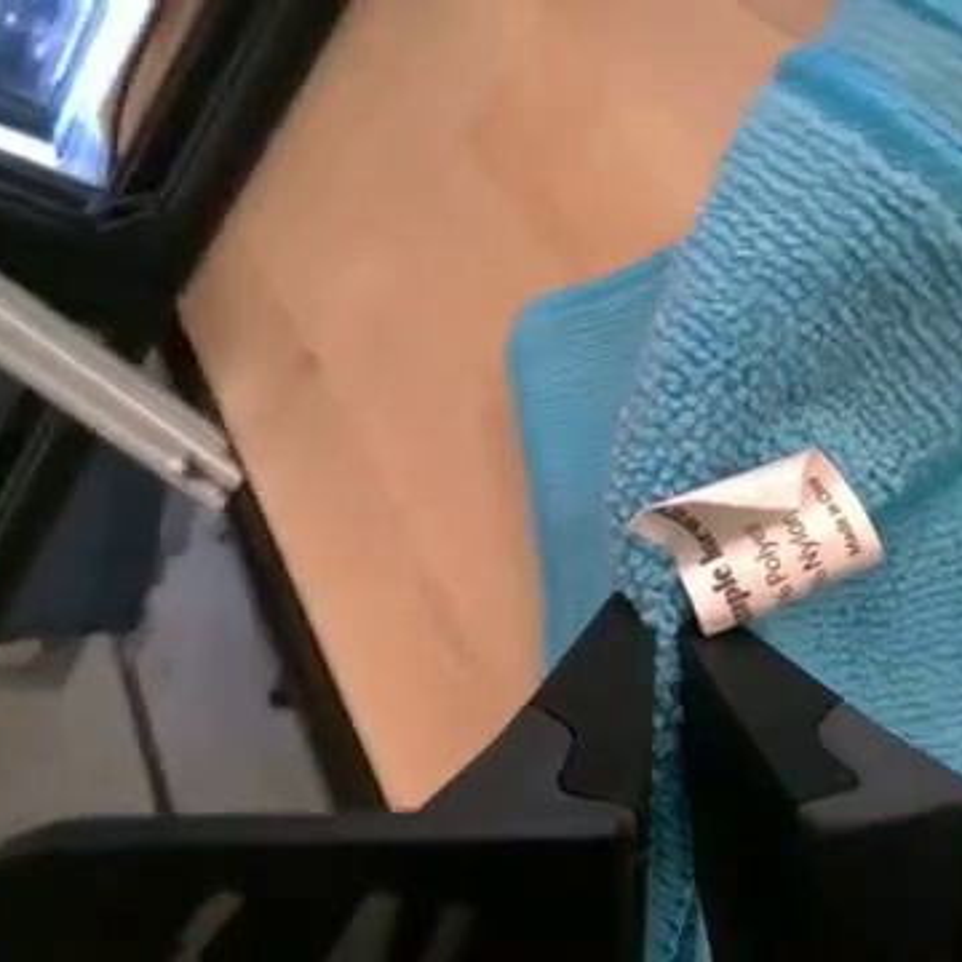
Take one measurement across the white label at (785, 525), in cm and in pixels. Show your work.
Real size ≈ 2.1 cm
Opposite edges: (679, 572), (853, 496)
Size in pixels = √((853 - 679)² + (572 - 496)²) = 190 px
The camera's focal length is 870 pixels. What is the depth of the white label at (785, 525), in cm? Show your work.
Distance = focal length × real size / size in pixels = 870 × 2.1 / 190 = 9.6 cm
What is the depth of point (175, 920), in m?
0.036
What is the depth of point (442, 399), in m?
0.254
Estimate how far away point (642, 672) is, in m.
0.081
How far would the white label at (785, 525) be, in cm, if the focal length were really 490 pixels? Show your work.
Distance = focal length × real size / size in pixels = 490 × 2.1 / 190 = 5.4 cm
